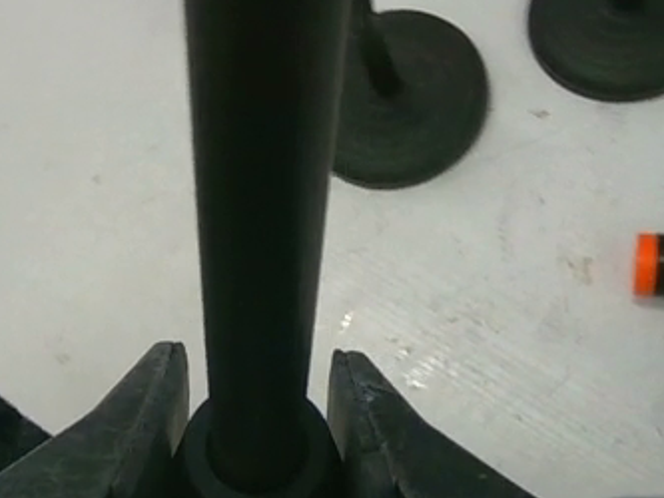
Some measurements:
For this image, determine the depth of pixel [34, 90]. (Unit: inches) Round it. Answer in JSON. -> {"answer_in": 24}
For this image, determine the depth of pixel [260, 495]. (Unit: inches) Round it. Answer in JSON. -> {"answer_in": 4}
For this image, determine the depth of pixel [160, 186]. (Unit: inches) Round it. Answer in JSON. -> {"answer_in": 22}
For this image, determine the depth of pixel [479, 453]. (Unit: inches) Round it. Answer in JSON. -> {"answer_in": 18}
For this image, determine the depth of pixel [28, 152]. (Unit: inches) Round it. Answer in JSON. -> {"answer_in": 23}
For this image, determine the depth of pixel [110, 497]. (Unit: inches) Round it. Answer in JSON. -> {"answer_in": 3}
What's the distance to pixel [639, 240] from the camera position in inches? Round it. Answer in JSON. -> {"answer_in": 18}
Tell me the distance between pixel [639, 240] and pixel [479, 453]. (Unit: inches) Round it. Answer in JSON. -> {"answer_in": 5}
